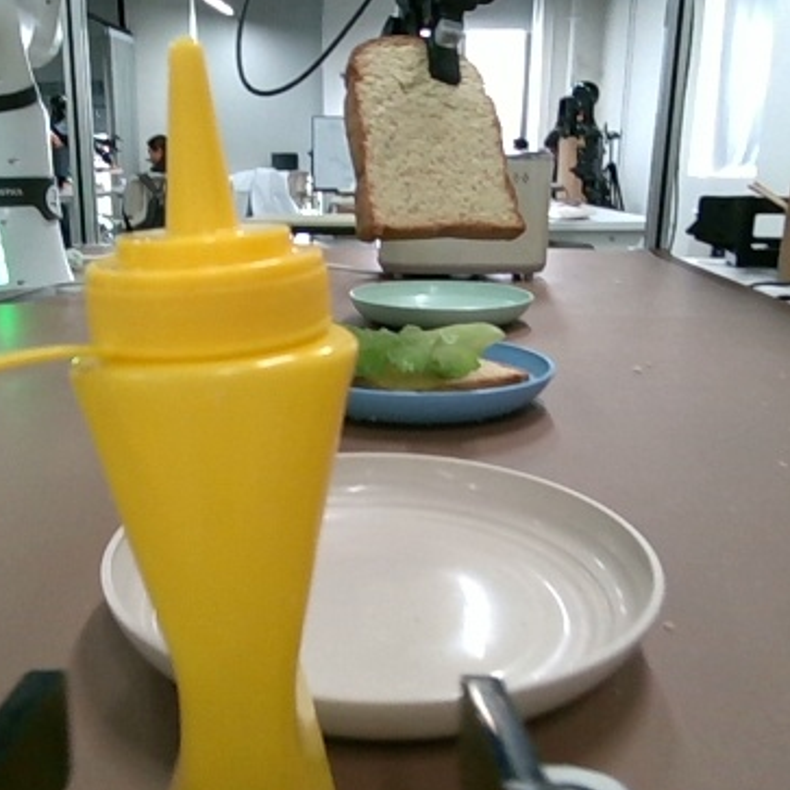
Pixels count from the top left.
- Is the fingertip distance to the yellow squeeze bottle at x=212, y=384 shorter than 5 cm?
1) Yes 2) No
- 2
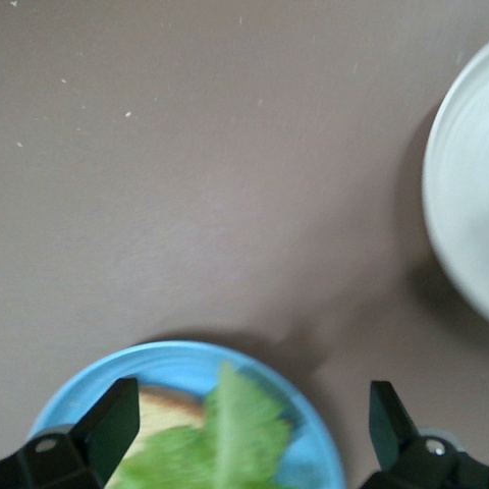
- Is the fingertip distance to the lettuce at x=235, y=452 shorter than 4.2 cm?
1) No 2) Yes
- 1
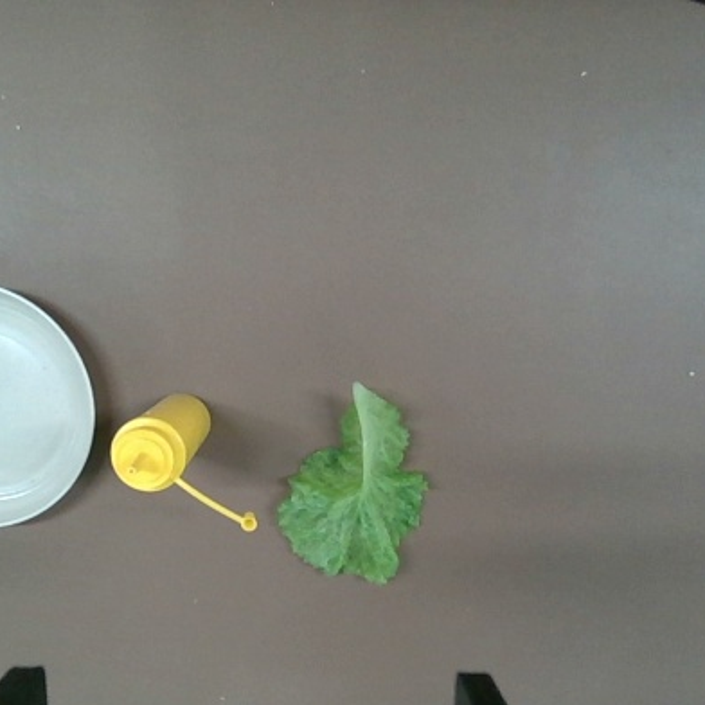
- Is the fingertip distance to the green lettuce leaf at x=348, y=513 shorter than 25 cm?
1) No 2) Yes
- 1
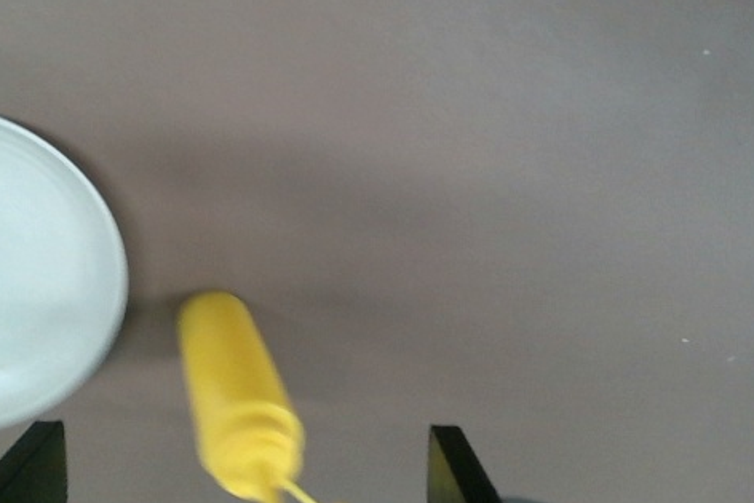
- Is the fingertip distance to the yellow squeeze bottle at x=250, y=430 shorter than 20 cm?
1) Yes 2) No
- 1
